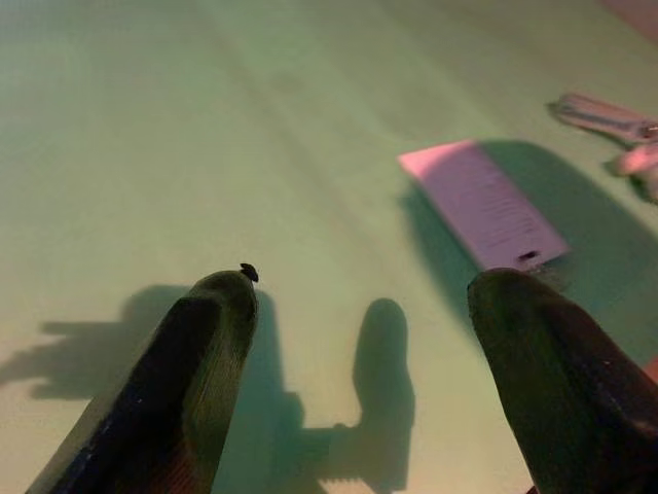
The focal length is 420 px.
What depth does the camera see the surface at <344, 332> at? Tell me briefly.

The surface at <344, 332> lies at roughly 151 millimeters from the camera.

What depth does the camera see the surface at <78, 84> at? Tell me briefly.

The surface at <78, 84> lies at roughly 179 millimeters from the camera.

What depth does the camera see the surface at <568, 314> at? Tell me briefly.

The surface at <568, 314> lies at roughly 72 millimeters from the camera.

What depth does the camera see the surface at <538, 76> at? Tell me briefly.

The surface at <538, 76> lies at roughly 287 millimeters from the camera.

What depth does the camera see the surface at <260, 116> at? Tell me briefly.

The surface at <260, 116> lies at roughly 198 millimeters from the camera.

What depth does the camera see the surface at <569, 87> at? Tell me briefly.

The surface at <569, 87> lies at roughly 289 millimeters from the camera.

